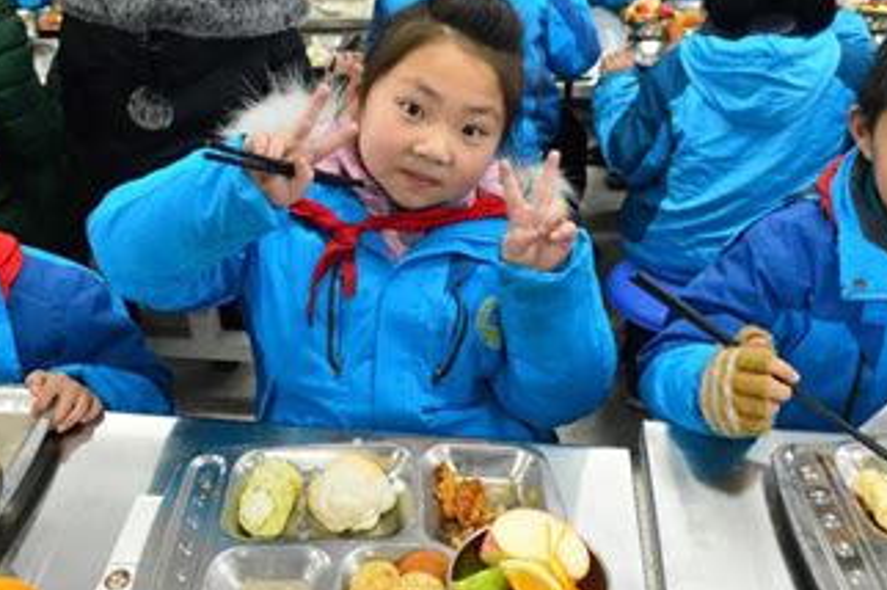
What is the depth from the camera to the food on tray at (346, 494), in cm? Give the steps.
Opposite edges: (306, 494), (397, 494)
Physical size across the line of sight ≈ 10.2 cm
Size in the image = 397 - 306 = 91 px
Focal length ≈ 950 px
Depth = focal length × physical size / size in the image = 950 × 10.2 / 91 = 106.5 cm
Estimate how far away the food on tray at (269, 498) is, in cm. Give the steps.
Opposite edges: (270, 457), (270, 539)
Physical size across the line of sight ≈ 9.4 cm
Size in the image = 539 - 457 = 82 px
Depth = focal length × physical size / size in the image = 950 × 9.4 / 82 = 108.9 cm
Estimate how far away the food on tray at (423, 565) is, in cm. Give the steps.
Opposite edges: (397, 561), (447, 570)
Physical size across the line of sight ≈ 5.3 cm
Size in the image = √((447 - 397)² + (570 - 561)²) = 51 px
Depth = focal length × physical size / size in the image = 950 × 5.3 / 51 = 98.7 cm
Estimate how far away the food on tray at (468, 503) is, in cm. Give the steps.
Opposite edges: (445, 463), (472, 531)
Physical size across the line of sight ≈ 8.3 cm
Size in the image = √((472 - 445)² + (531 - 463)²) = 73 px
Depth = focal length × physical size / size in the image = 950 × 8.3 / 73 = 108.0 cm
